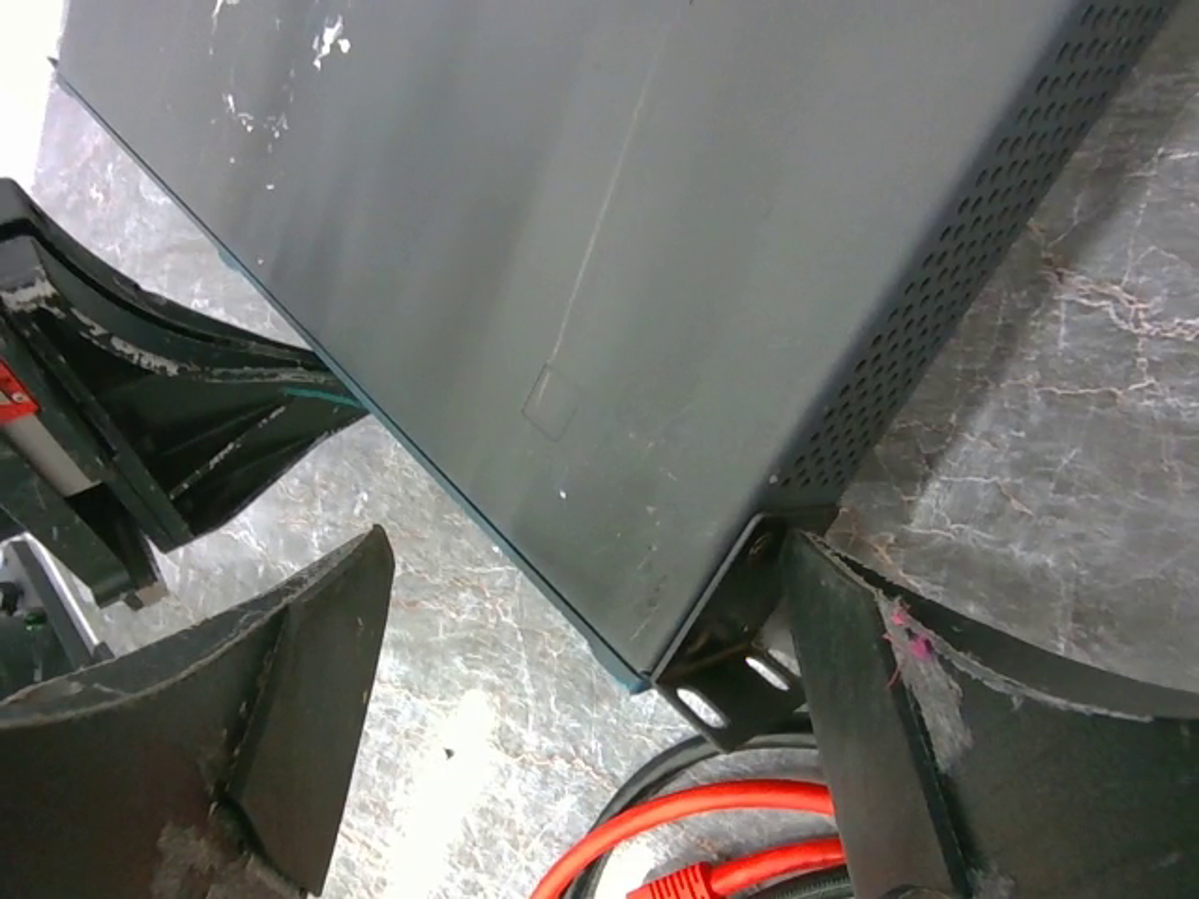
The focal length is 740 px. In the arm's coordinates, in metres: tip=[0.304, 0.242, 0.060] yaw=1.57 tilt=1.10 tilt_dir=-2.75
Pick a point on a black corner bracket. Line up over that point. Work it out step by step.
Black corner bracket: at (740, 665)
Spot straight below the gripper: (597, 552)
Gap right in the picture: about 0.016 m
Gap up in the picture: about -0.026 m
Picture right, in the arm's axes = (cos(yaw), sin(yaw)) = (cos(1.57), sin(1.57)) = (0.001, 1.000)
Picture up, in the arm's axes = (-sin(yaw), cos(yaw)) = (-1.000, 0.001)
Move = gap right * picture right + gap up * picture up = 0.016 * (0.001, 1.000) + (-0.026) * (-1.000, 0.001) = (0.026, 0.016) m
Goal = tip + move = (0.304, 0.242) + (0.026, 0.016) = (0.330, 0.258) m
Distance to move = sqrt(0.026^2 + 0.016^2) = 0.031 m
Lined up before moving (within 0.02 m)? 0.031 >= 0.02, so no
